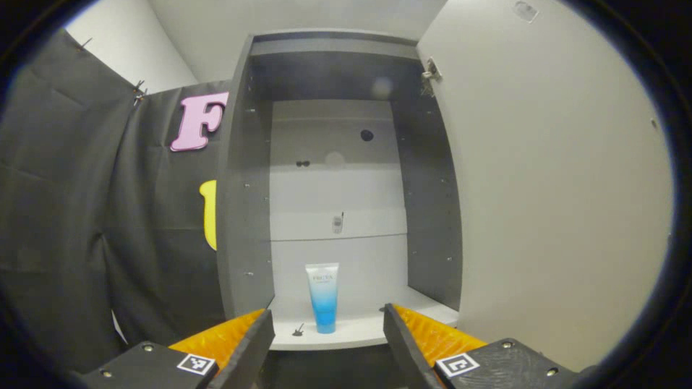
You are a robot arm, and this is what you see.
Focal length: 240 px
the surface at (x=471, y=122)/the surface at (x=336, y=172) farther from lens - the surface at (x=336, y=172)
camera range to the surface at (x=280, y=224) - 0.574 m
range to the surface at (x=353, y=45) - 0.397 m
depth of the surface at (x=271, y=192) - 0.591 m
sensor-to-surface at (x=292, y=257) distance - 0.560 m
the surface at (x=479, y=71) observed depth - 0.256 m
